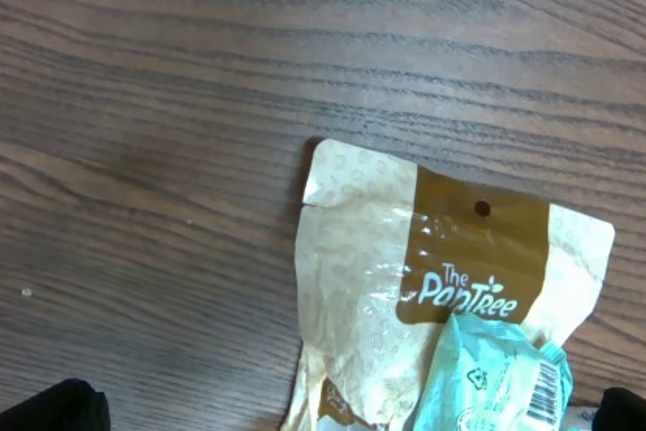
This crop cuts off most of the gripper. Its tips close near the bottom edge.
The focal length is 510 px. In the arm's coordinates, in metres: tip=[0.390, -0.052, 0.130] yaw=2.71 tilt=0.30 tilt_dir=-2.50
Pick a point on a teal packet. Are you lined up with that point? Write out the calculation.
Teal packet: pixel (497, 391)
Where the gripper would land: (303, 266)
Gap right in the image ≈ 0.075 m
Gap up in the image ≈ -0.049 m
Image right, in the arm's axes = (cos(yaw), sin(yaw)) = (cos(2.71), sin(2.71)) = (-0.908, 0.418)
Image up, in the arm's axes = (-sin(yaw), cos(yaw)) = (-0.418, -0.908)
Move = gap right * image right + gap up * image up = 0.075 * (-0.908, 0.418) + (-0.049) * (-0.418, -0.908) = (-0.048, 0.076) m
Goal = tip + move = (0.390, -0.052) + (-0.048, 0.076) = (0.342, 0.024) m
Distance to move = sqrt((-0.048)^2 + 0.076^2) = 0.090 m
Lined up (within 0.02 m)? 0.090 >= 0.02, so no
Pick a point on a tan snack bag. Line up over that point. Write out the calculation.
Tan snack bag: pixel (425, 246)
Where the gripper would land: (303, 266)
Gap right in the image ≈ 0.048 m
Gap up in the image ≈ 0.008 m
Image right, in the arm's axes = (cos(yaw), sin(yaw)) = (cos(2.71), sin(2.71)) = (-0.908, 0.418)
Image up, in the arm's axes = (-sin(yaw), cos(yaw)) = (-0.418, -0.908)
Move = gap right * image right + gap up * image up = 0.048 * (-0.908, 0.418) + 0.008 * (-0.418, -0.908) = (-0.047, 0.013) m
Goal = tip + move = (0.390, -0.052) + (-0.047, 0.013) = (0.343, -0.039) m
Distance to move = sqrt((-0.047)^2 + 0.013^2) = 0.049 m
Already lined up (within 0.02 m)? 0.049 >= 0.02, so no
